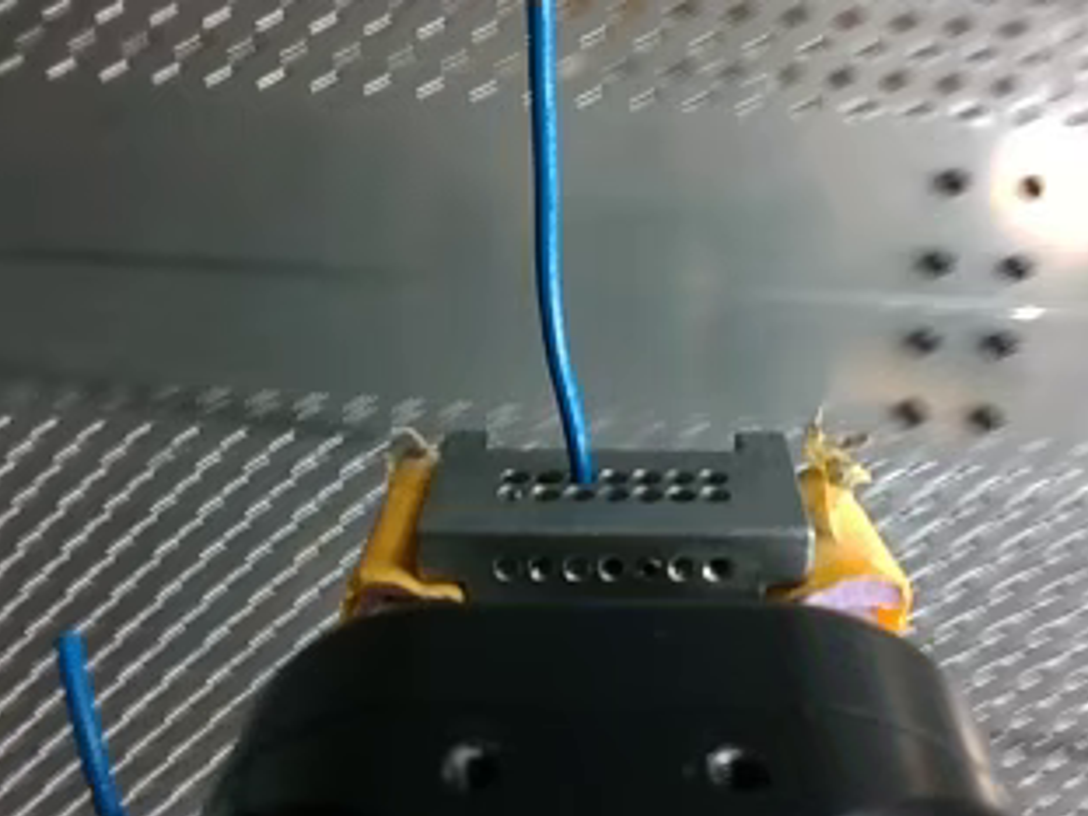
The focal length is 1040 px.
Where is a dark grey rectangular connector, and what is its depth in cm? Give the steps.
Position in the image: (687, 523)
Edges: (425, 516), (802, 516)
Size in pixels = 802 - 425 = 377 px
True size ≈ 4.3 cm
Depth = focal length * true size / size in pixels = 1040 * 4.3 / 377 = 11.9 cm
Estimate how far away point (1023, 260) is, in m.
0.408
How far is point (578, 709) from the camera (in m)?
0.077
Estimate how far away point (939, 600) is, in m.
0.455
